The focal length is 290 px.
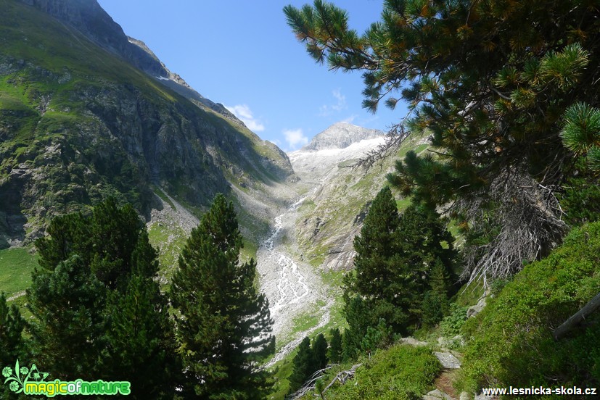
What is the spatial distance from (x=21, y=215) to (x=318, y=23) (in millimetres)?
89257

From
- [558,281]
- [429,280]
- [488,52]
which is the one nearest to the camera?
[488,52]

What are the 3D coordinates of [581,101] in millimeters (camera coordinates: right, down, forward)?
(5001, -1746, 5176)

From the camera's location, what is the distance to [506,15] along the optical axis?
5.31 meters

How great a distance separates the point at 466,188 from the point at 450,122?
4.90ft

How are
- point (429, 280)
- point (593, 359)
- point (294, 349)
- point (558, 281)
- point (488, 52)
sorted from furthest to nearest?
point (294, 349), point (429, 280), point (558, 281), point (488, 52), point (593, 359)

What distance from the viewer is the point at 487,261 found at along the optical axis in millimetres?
12688

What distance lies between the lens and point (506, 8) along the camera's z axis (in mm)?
5262

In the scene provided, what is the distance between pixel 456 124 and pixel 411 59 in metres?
1.77

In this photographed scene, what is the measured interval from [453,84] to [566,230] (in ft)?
29.4

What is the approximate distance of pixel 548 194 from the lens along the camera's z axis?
929cm

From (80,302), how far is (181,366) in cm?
721

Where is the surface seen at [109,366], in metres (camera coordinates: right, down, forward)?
(-8.46, 7.38, 12.91)

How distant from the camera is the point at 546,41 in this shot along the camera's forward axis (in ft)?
18.6

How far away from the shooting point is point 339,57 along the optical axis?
711 centimetres

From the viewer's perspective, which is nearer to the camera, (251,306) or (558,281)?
(558,281)

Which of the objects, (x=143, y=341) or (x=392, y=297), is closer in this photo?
(x=143, y=341)

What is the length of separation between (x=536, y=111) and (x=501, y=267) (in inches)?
393

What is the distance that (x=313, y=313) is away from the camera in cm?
5331

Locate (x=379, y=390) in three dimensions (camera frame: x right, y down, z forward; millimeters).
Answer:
(2333, 5588, 8516)

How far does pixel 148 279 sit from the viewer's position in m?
20.0

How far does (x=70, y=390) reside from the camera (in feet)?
38.0

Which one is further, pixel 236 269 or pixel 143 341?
pixel 236 269
